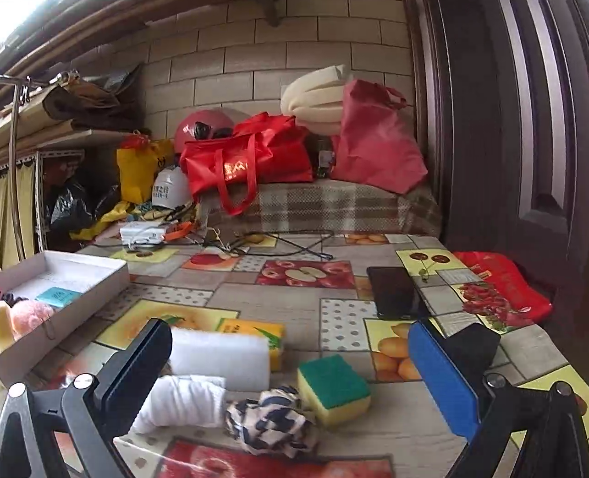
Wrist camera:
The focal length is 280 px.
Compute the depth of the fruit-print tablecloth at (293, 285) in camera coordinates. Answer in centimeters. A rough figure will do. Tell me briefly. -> Roughly 44 cm from the viewpoint.
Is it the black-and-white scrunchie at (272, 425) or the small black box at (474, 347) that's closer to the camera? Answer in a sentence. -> It looks like the black-and-white scrunchie is nearer.
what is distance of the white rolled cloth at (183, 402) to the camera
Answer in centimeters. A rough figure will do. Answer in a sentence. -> The white rolled cloth at (183, 402) sits about 16 cm away.
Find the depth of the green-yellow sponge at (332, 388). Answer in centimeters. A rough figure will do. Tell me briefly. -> Estimated at 20 cm.
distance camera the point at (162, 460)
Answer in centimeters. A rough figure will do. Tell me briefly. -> 14 cm or so.
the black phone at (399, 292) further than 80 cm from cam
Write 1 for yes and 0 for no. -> 0
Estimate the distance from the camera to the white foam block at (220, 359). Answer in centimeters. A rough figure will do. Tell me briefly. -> About 21 cm from the camera.
